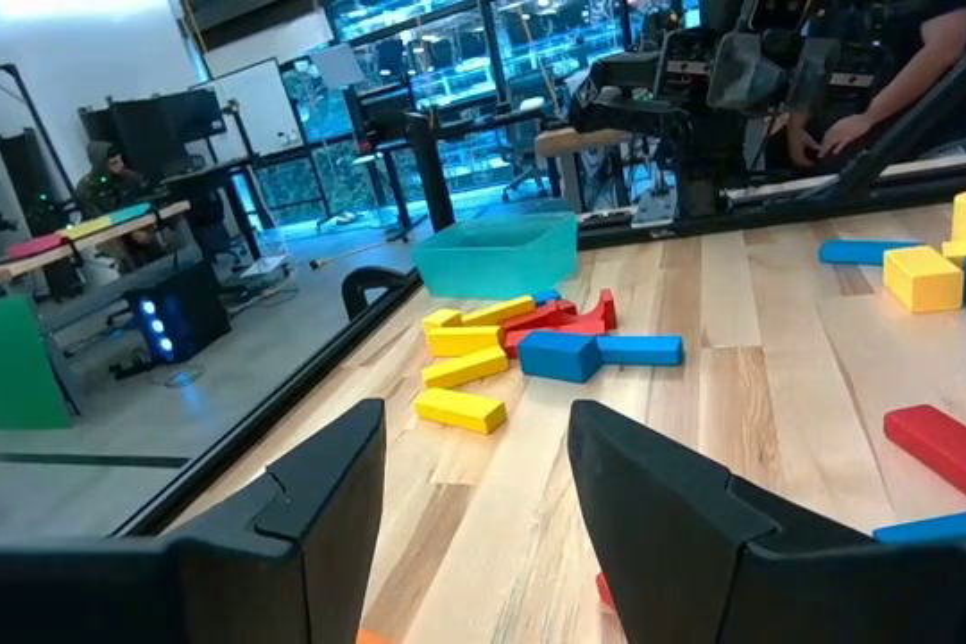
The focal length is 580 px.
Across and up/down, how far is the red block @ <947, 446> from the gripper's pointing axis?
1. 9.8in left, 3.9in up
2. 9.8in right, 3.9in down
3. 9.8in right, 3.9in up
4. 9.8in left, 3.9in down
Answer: 2
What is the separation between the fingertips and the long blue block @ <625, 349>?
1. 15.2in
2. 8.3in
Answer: 1
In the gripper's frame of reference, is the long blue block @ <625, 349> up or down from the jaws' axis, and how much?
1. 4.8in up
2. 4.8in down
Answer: 2
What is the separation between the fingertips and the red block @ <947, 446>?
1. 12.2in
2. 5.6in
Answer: 1
